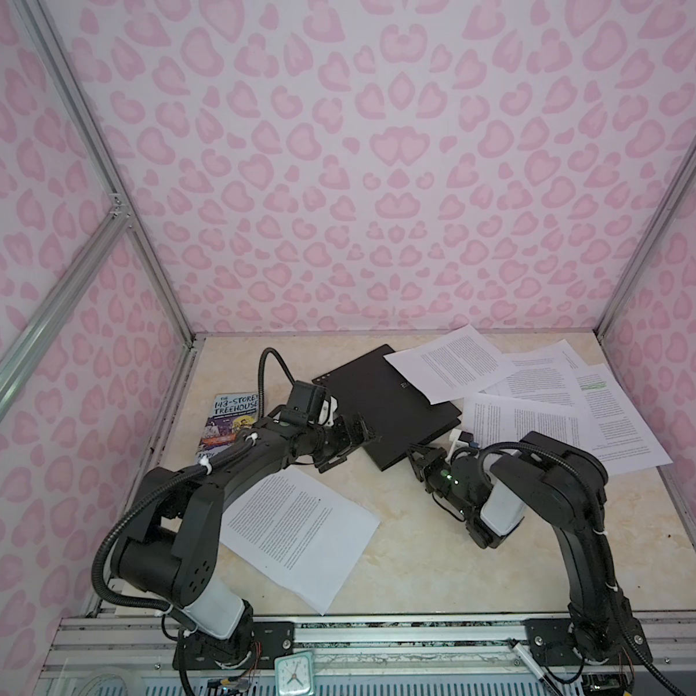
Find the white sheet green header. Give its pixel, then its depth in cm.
(619, 428), 103.0 cm
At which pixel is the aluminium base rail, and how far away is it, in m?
(108, 651), 0.763 m
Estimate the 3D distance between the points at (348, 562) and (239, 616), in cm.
24.3
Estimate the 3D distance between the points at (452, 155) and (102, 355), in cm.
84.2
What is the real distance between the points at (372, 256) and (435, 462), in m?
0.530
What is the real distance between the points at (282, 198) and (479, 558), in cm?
86.2
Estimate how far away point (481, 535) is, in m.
0.776
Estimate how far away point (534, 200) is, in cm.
98.1
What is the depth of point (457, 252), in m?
1.081
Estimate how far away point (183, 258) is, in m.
1.079
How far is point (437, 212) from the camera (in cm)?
99.9
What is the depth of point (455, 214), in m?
0.999
